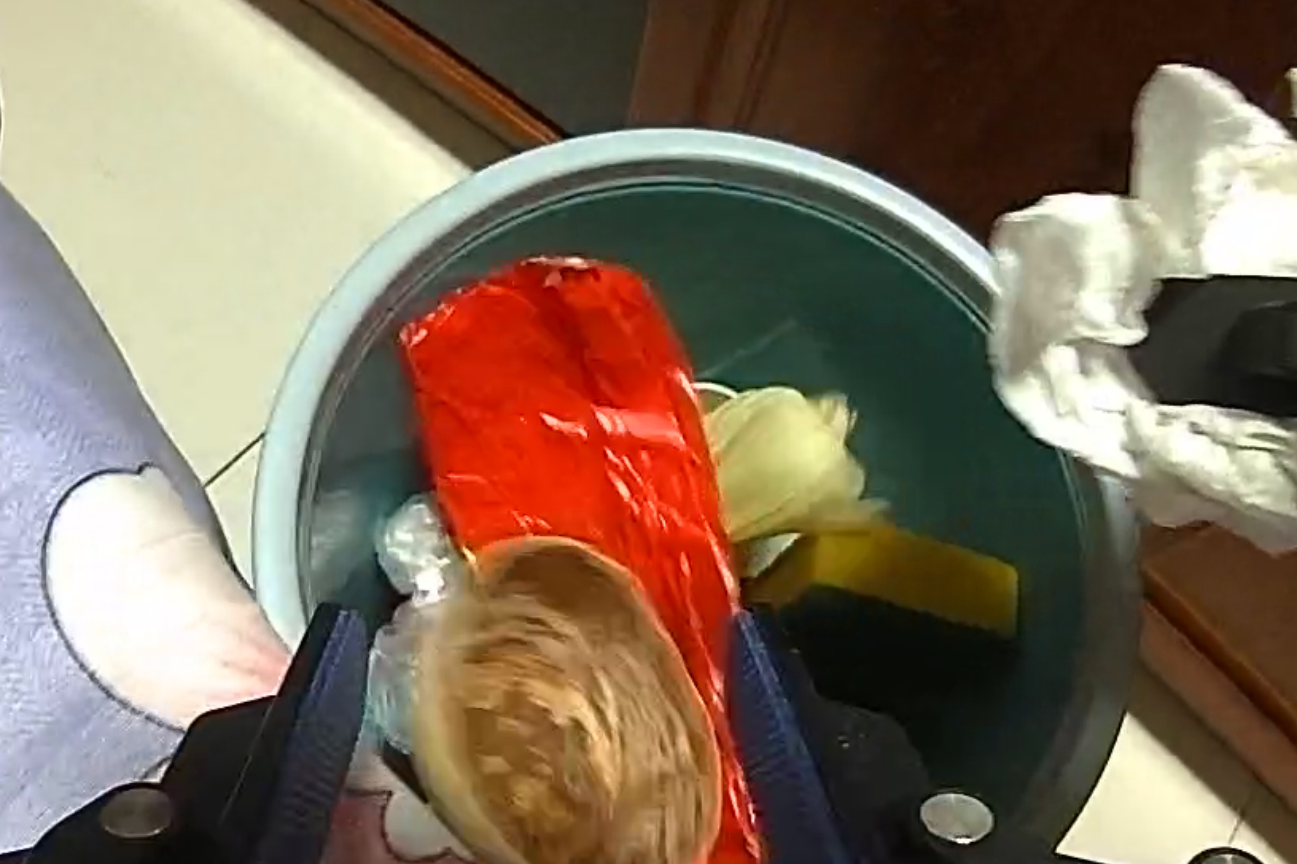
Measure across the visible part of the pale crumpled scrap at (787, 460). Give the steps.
Physical size: about 3.9 cm
Edges: (717, 483), (846, 442)
Size in pixels = sqrt((846 - 717)^2 + (483 - 442)^2) = 135 px
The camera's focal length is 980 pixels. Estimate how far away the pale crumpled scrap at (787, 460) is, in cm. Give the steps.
Distance from the camera = focal length * physical size / size in pixels = 980 * 3.9 / 135 = 28.3 cm
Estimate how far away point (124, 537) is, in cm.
15.7
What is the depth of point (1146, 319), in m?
0.112
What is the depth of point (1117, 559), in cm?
22.6
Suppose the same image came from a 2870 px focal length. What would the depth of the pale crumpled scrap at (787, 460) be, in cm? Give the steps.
Distance from the camera = focal length * physical size / size in pixels = 2870 * 3.9 / 135 = 82.9 cm
